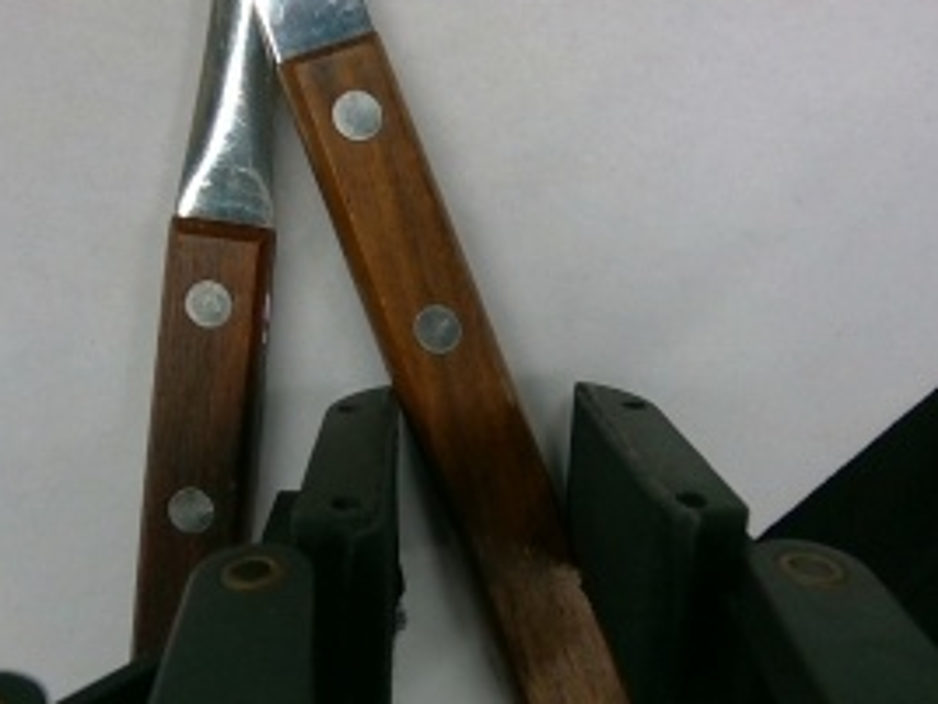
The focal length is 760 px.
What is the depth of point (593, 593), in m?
0.088
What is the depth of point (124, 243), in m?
0.104
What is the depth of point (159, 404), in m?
0.092
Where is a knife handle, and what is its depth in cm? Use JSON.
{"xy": [404, 257], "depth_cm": 8.6}
